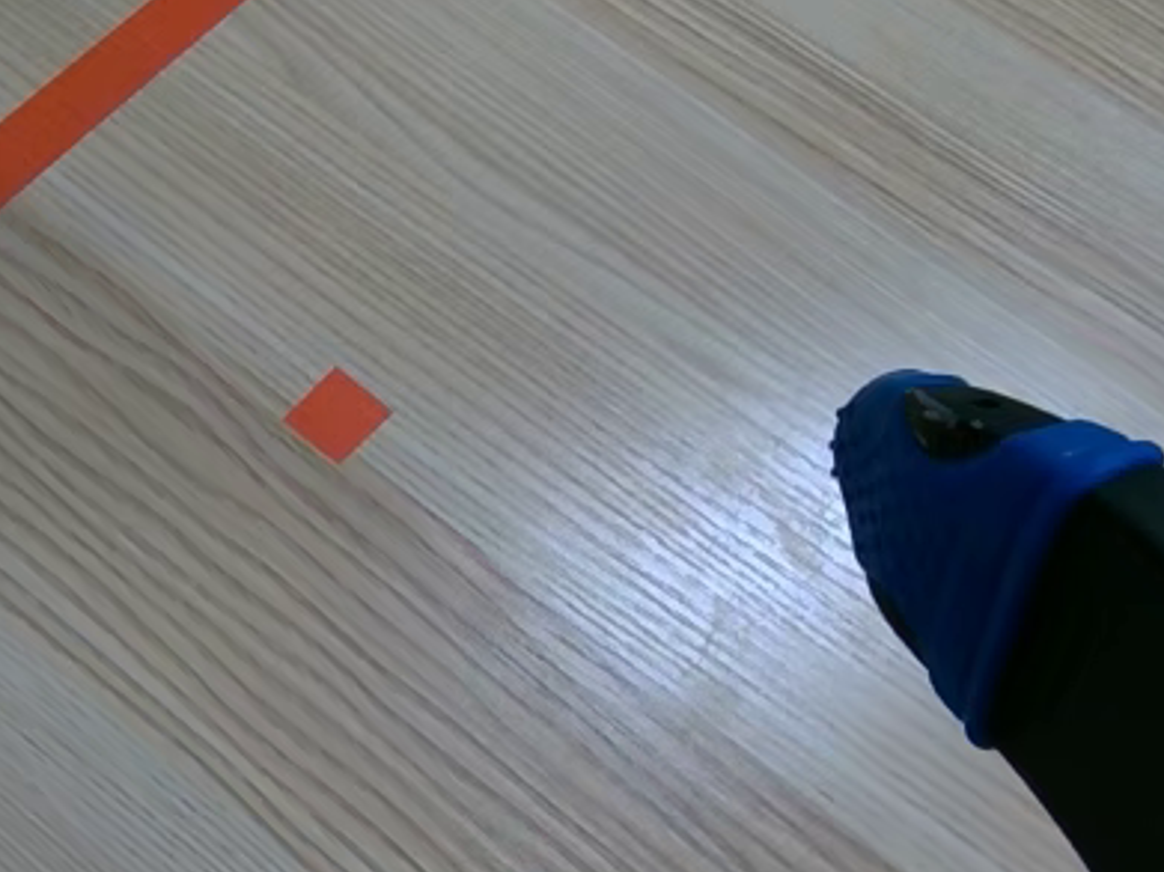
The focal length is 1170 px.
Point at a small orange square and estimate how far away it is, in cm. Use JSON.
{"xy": [337, 415], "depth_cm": 29.8}
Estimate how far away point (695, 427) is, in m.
0.31
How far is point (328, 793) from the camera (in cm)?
26.2
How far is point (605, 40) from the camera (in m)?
0.36
